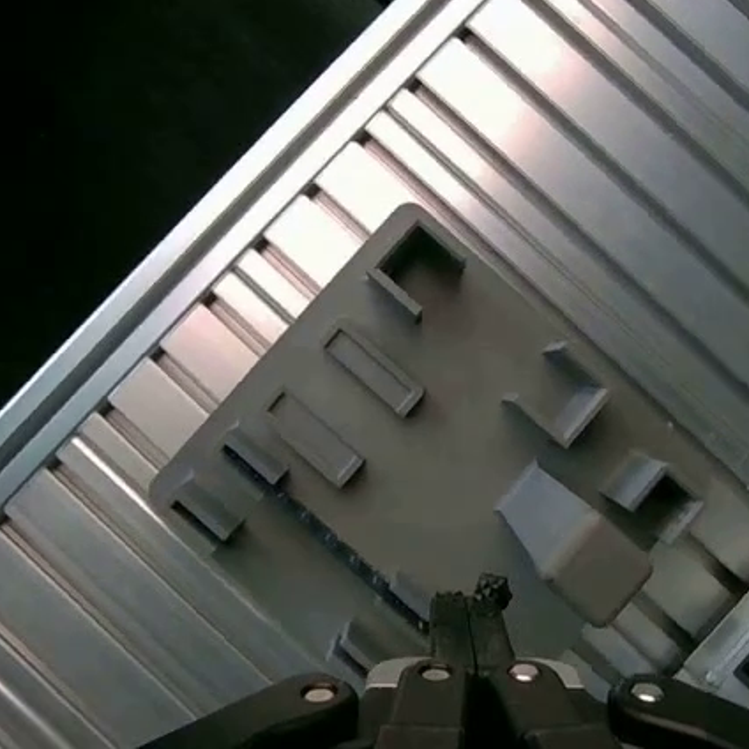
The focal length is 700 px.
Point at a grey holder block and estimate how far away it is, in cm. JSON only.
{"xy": [585, 559], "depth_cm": 22.5}
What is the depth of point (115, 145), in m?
1.185
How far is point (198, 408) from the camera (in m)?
0.368
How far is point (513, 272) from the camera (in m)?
0.375
